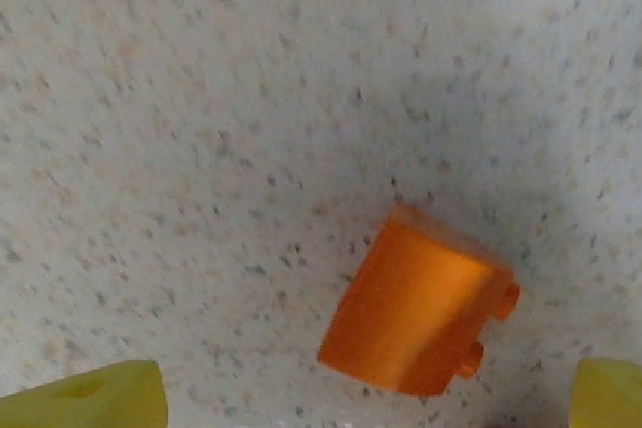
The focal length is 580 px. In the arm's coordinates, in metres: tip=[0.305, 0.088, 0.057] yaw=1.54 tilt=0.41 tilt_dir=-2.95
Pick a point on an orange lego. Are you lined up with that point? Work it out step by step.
Orange lego: at (425, 289)
Spot straight below the gripper: (374, 346)
Gap right in the image ~ 0.010 m
Gap up in the image ~ 0.011 m
Image right, in the arm's axes = (cos(yaw), sin(yaw)) = (cos(1.54), sin(1.54)) = (0.031, 1.000)
Image up, in the arm's axes = (-sin(yaw), cos(yaw)) = (-1.000, 0.031)
Move = gap right * image right + gap up * image up = 0.010 * (0.031, 1.000) + 0.011 * (-1.000, 0.031) = (-0.011, 0.010) m
Target = tip + move = (0.305, 0.088) + (-0.011, 0.010) = (0.294, 0.098) m
Length of the move = sqrt((-0.011)**2 + 0.010**2) = 0.015 m
Lined up (within 0.02 m)? 0.015 < 0.02, so yes
